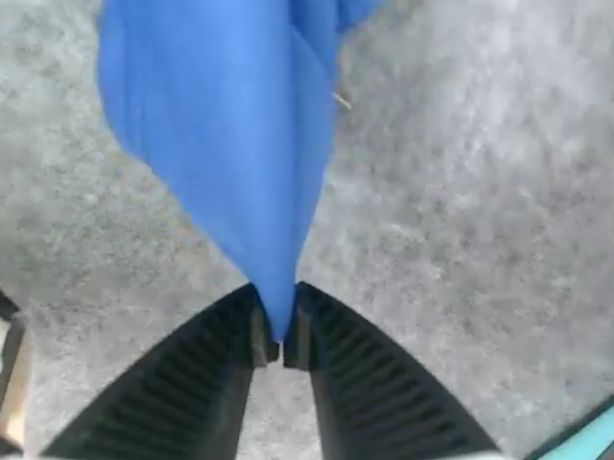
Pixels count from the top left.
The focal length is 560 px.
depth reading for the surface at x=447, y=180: 0.180 metres.
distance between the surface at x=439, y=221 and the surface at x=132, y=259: 0.101 metres.
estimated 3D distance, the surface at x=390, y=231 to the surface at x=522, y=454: 0.123 metres.
